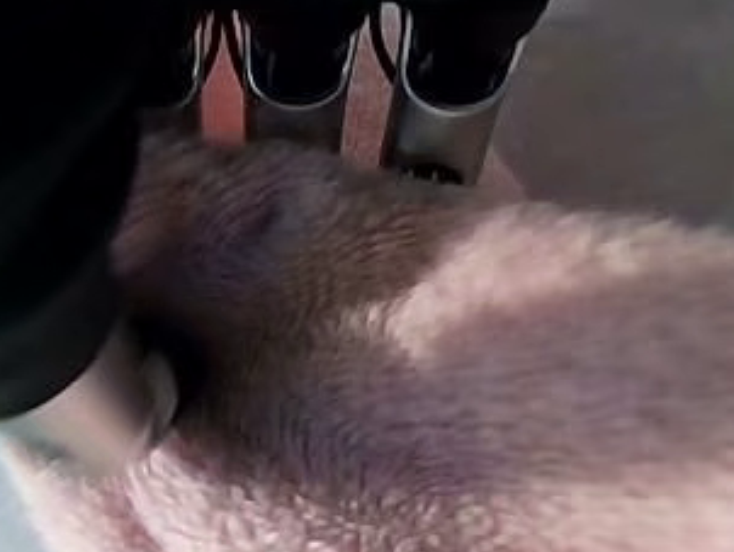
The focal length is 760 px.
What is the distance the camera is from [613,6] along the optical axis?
221 mm

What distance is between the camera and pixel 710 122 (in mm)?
233

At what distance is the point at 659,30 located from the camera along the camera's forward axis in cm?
22.4

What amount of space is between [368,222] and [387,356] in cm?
2.1

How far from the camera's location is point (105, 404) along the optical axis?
87 mm

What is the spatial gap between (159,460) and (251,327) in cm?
2.2

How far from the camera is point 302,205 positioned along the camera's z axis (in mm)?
112

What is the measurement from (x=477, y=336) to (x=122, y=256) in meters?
0.048

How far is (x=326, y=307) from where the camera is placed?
0.102m

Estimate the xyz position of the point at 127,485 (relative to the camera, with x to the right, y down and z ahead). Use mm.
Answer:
(-32, 27, 97)

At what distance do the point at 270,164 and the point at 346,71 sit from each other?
1.7 cm

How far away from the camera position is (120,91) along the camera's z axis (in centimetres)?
6.7

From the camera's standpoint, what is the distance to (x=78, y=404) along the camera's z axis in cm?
8.6

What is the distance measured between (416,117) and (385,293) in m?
0.034

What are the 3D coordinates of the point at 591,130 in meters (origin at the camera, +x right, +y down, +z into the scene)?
(0.058, -0.037, 0.232)

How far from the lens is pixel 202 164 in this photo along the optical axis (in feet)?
0.369

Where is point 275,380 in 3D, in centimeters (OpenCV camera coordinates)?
(-1.2, 1.3, 9.8)
